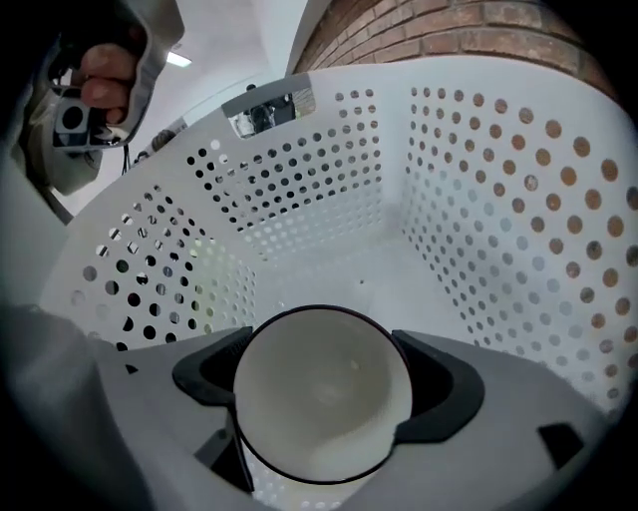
Operator: From the camera, how far is the point at (352, 249)? Roughly is fine.
Robot: 214 millimetres
Operator: Length of the straight line joining the point at (319, 297) and the point at (321, 248)? Roughly is fine.
Robot: 73 millimetres
Operator: Length of the straight line joining the point at (223, 214) and the point at (409, 248)? Roughly is fine.
Robot: 237 millimetres
Operator: Note to self: check how much farther the point at (409, 248) is from the camera than the point at (215, 189). Roughly is fine.
Robot: 55 millimetres
Operator: The point at (321, 248): more than 400 millimetres from the lens or not? (yes/no)
Robot: No
Operator: camera to the point at (228, 292) distance pls
Roughly is fine.
Robot: 149 millimetres
Operator: Please report the distance between the lens and the point at (319, 297). Roughly is fine.
Robot: 196 millimetres
Operator: Work out how far the point at (228, 292) is from the point at (352, 249). Roughly is fine.
Robot: 169 millimetres
